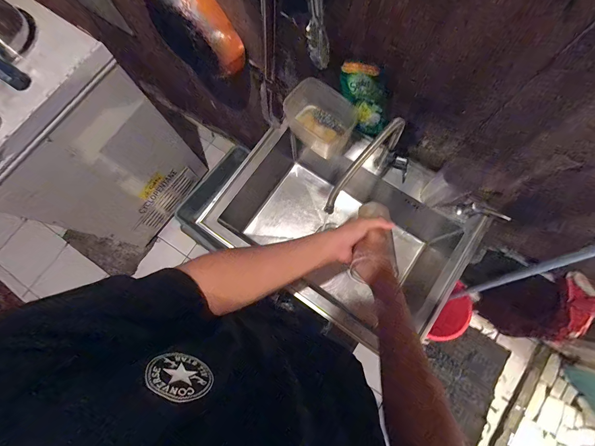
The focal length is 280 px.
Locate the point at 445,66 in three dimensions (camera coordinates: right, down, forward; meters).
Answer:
(0.268, -0.284, 0.503)

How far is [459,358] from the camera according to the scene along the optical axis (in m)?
1.264

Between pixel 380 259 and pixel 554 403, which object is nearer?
pixel 380 259

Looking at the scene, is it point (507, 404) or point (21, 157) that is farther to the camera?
point (507, 404)

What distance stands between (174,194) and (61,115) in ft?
2.080

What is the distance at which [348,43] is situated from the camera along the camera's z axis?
55.0 cm

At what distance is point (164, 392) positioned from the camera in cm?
19.4

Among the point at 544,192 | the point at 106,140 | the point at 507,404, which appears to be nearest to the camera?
the point at 544,192

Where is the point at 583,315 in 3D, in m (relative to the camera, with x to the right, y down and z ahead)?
(0.721, 0.233, 0.700)

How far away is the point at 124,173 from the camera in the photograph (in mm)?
1050

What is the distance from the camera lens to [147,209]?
1.259 metres

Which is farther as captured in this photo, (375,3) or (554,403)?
(554,403)

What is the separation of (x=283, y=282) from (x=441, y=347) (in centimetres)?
119.2

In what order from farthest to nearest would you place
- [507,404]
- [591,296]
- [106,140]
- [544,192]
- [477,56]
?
1. [507,404]
2. [106,140]
3. [591,296]
4. [544,192]
5. [477,56]

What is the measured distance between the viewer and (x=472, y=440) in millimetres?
1179

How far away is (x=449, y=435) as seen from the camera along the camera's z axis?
0.331 meters

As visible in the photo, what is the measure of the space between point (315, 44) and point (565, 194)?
0.579m

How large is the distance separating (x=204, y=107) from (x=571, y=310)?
5.398ft

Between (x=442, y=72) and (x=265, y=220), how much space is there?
0.617 m

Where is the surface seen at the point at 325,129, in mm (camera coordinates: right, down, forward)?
(75, -250, 744)

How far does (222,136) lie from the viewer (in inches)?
60.41

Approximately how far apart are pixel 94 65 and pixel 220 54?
0.336 metres

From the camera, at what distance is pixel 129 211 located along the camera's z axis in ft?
3.918
